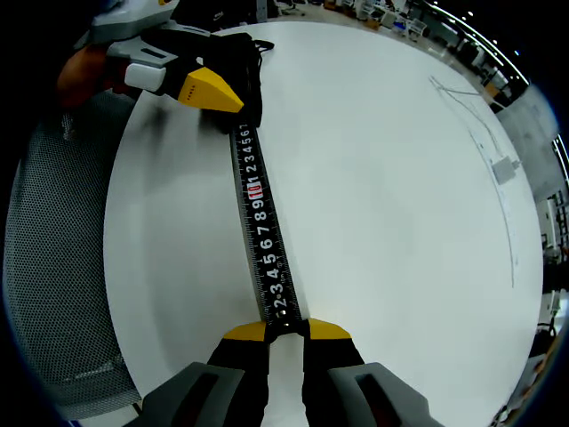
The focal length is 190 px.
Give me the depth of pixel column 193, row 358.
0.114 m.
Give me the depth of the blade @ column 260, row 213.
0.125 m.
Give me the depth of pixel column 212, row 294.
0.128 m.
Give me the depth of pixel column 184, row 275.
0.130 m.
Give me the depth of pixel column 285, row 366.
0.117 m.
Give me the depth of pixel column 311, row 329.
0.086 m.
